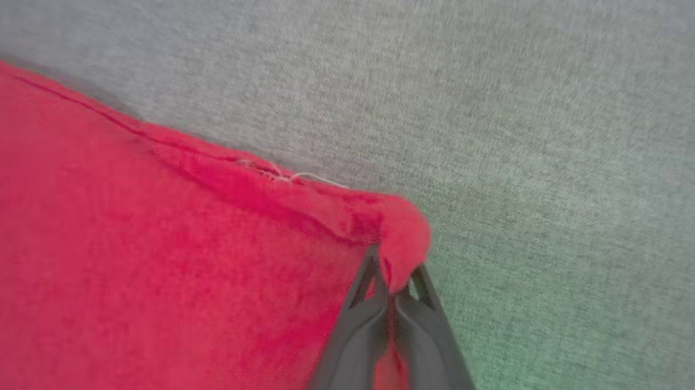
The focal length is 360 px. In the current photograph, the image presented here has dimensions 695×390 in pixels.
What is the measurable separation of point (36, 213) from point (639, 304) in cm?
19.5

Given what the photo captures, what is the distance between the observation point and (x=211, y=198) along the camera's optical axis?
0.118m

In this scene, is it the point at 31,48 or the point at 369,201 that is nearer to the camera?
the point at 369,201

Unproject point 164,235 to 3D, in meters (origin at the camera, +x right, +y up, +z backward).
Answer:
(-0.056, -0.013, -0.118)

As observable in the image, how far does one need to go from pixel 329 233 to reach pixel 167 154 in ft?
0.189

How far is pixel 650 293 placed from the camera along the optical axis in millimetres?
104

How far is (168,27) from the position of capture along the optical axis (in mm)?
137

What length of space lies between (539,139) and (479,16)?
51 mm

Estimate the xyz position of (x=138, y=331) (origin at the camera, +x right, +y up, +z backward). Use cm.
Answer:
(-6.2, -4.1, -11.5)

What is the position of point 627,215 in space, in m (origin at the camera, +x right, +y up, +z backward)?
(0.091, -0.007, -0.108)

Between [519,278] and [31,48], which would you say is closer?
[519,278]

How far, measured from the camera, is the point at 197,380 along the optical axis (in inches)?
4.38

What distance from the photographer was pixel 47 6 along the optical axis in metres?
0.145

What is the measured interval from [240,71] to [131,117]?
1.50 inches

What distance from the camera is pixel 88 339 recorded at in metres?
0.116

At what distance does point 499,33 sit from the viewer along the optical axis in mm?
124

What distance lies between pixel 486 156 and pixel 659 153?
2.37 inches

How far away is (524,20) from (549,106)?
3.4 centimetres

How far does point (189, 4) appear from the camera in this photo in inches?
5.43

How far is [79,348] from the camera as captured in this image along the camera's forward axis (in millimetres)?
116
